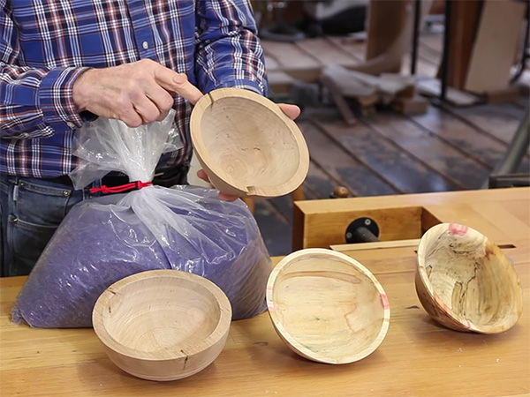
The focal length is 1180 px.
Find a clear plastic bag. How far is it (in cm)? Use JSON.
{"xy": [140, 235], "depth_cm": 160.6}
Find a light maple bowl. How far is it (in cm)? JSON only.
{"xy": [162, 323], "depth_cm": 154.1}
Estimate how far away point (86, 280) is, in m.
1.589
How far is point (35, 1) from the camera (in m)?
1.700
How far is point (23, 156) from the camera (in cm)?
177.1
